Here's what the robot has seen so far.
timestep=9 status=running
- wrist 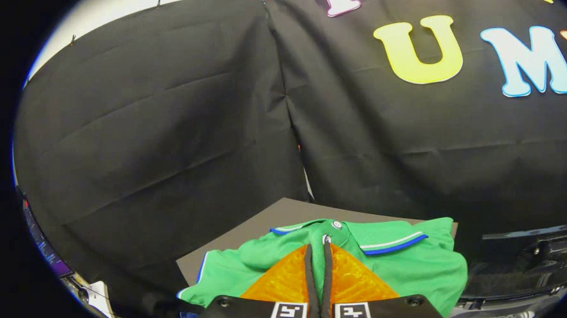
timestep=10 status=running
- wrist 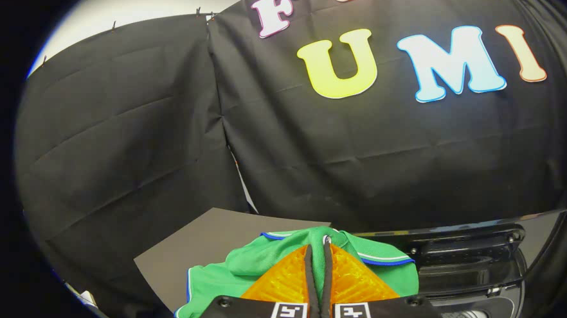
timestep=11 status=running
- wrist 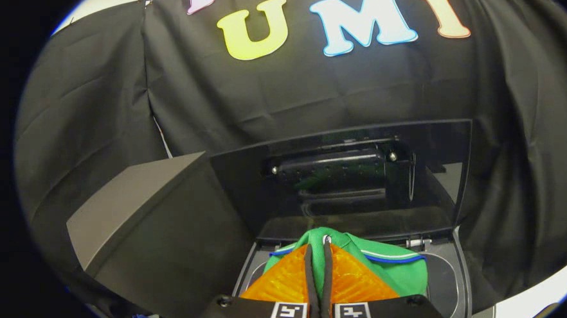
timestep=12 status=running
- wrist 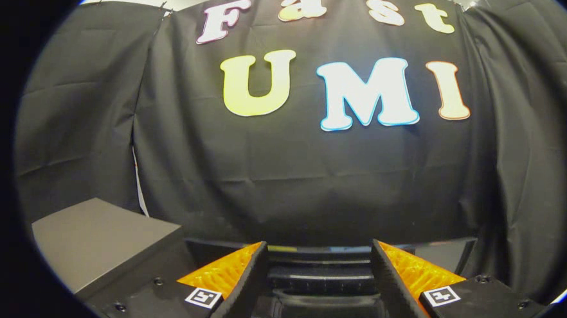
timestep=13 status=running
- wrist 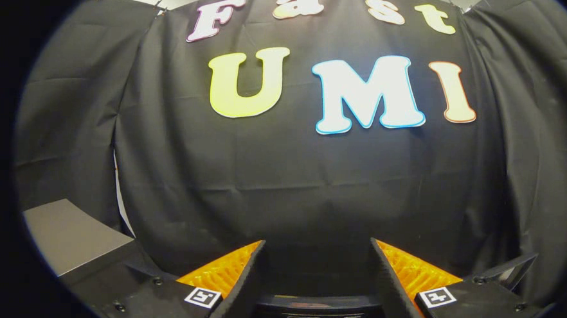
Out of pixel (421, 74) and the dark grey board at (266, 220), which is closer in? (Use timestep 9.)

the dark grey board at (266, 220)

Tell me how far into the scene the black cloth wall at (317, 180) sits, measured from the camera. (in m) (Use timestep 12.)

approximately 0.742 meters

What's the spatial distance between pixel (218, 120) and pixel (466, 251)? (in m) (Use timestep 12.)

approximately 0.902 meters

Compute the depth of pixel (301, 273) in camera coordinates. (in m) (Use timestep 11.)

approximately 0.095 meters

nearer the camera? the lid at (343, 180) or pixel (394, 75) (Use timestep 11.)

the lid at (343, 180)

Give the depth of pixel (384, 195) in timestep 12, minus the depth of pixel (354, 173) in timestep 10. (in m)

-0.162 meters

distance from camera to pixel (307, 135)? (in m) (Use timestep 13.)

approximately 0.670 meters

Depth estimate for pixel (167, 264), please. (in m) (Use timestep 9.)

approximately 0.685 meters

